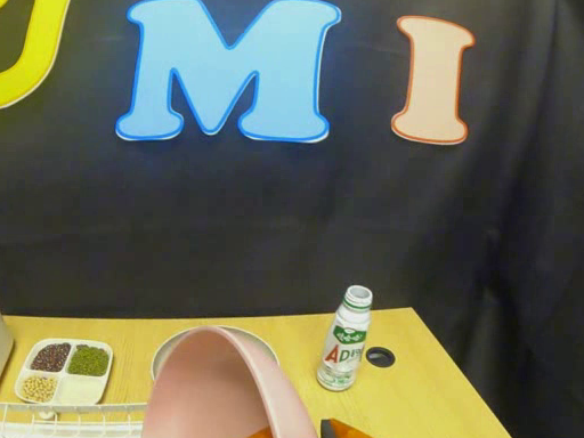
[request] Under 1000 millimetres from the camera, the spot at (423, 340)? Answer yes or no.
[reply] yes
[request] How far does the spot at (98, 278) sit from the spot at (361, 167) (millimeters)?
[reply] approx. 511 millimetres
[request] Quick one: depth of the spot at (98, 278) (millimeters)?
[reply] approx. 600 millimetres
